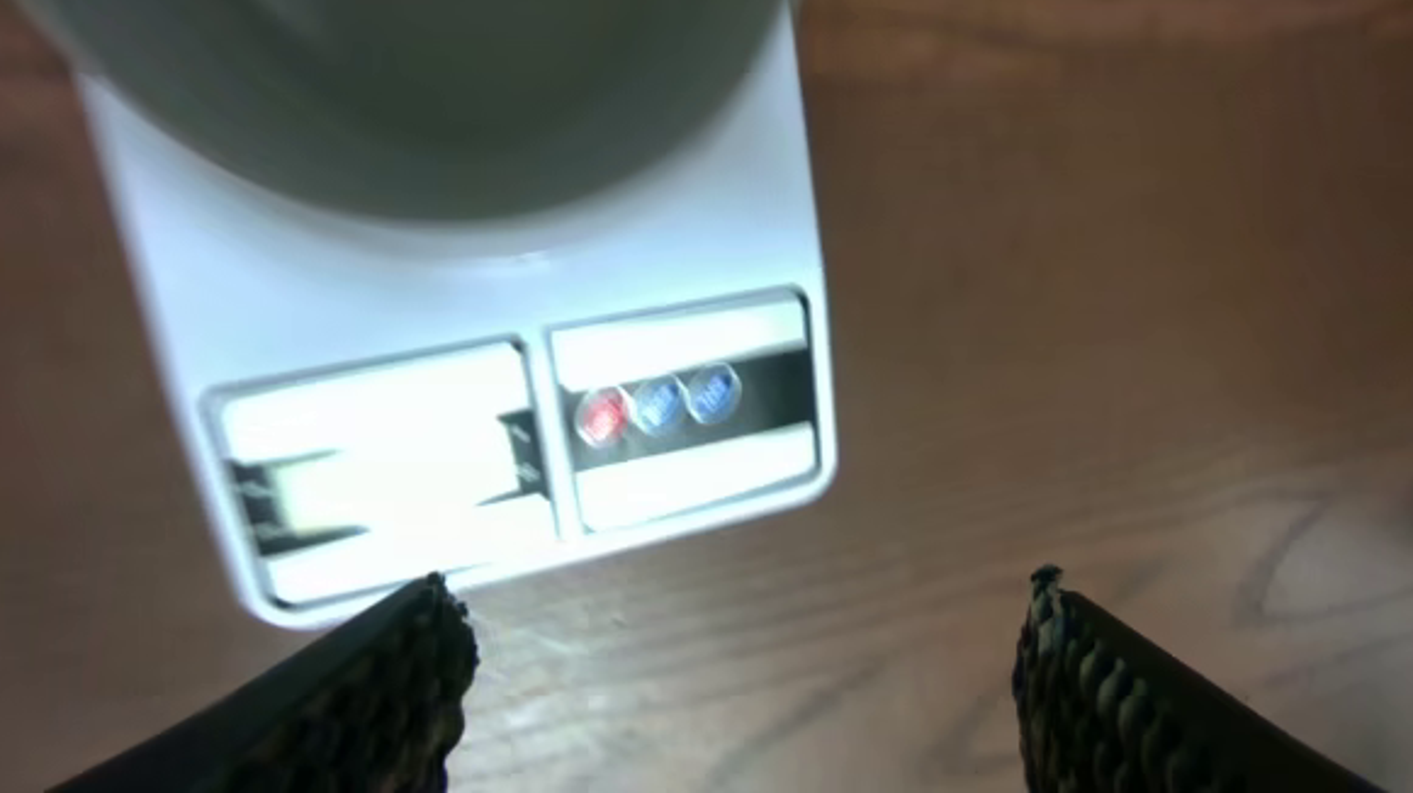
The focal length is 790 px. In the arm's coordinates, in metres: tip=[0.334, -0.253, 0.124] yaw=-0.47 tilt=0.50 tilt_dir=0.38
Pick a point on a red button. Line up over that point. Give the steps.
Red button: pixel (601, 412)
Going straight down, the gripper lands at: (594, 452)
Offset right in the image ≈ 0.002 m
Offset up in the image ≈ 0.011 m
Image right, in the arm's axes = (cos(yaw), sin(yaw)) = (cos(-0.47), sin(-0.47)) = (0.892, -0.453)
Image up, in the arm's axes = (-sin(yaw), cos(yaw)) = (0.453, 0.892)
Move = offset right × image right + offset up × image up = 0.002 × (0.892, -0.453) + 0.011 × (0.453, 0.892) = (0.007, 0.009) m
Target = tip + move = (0.334, -0.253) + (0.007, 0.009) = (0.341, -0.244) m
Distance to move = √(0.007² + 0.009²) = 0.011 m
Lined up before moving (within 0.02 m)? 0.011 < 0.02, so yes
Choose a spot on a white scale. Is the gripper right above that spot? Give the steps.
White scale: pixel (497, 400)
Going straight down, the gripper lands at: (594, 452)
Offset right in the image ≈ -0.023 m
Offset up in the image ≈ 0.015 m
Image right, in the arm's axes = (cos(yaw), sin(yaw)) = (cos(-0.47), sin(-0.47)) = (0.892, -0.453)
Image up, in the arm's axes = (-sin(yaw), cos(yaw)) = (0.453, 0.892)
Move = offset right × image right + offset up × image up = -0.023 × (0.892, -0.453) + 0.015 × (0.453, 0.892) = (-0.014, 0.024) m
Target = tip + move = (0.334, -0.253) + (-0.014, 0.024) = (0.320, -0.229) m
Distance to move = √((-0.014)² + 0.024²) = 0.028 m
Lined up (within 0.02 m)? 0.028 ≥ 0.02, so no
